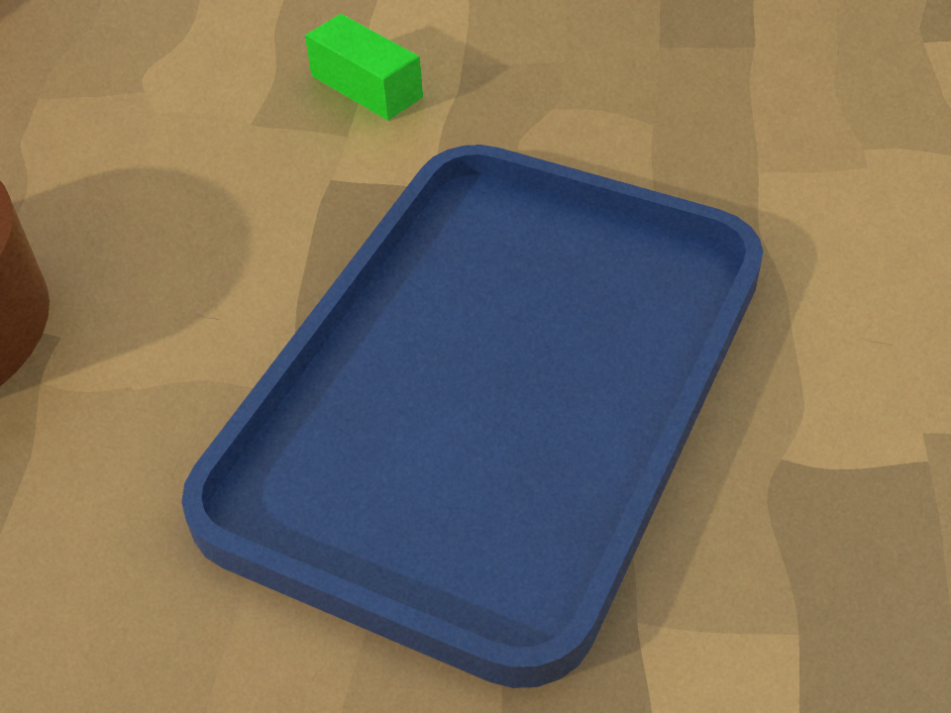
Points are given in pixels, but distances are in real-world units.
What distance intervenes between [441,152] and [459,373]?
0.445 ft

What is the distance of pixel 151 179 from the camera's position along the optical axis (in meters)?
0.56

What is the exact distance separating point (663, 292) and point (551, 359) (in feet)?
0.19

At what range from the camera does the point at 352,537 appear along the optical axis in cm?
42.8

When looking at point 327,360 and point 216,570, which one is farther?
point 327,360

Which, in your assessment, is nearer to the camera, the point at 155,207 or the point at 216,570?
the point at 216,570

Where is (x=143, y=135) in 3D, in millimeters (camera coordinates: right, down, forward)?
(-155, -104, 582)

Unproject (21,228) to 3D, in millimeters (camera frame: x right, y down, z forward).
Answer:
(-178, -50, 489)

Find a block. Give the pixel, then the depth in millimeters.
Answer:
(365, 66), 570 millimeters

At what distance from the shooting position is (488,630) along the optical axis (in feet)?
1.32

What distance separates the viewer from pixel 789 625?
0.40m

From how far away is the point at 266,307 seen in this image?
1.660 feet

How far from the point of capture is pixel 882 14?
62.6cm

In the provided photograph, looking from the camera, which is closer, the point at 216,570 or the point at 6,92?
the point at 216,570

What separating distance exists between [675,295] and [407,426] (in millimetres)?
123

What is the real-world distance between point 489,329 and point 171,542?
0.15 meters

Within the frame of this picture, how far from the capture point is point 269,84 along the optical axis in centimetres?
60.5

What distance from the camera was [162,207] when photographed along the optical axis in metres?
0.55
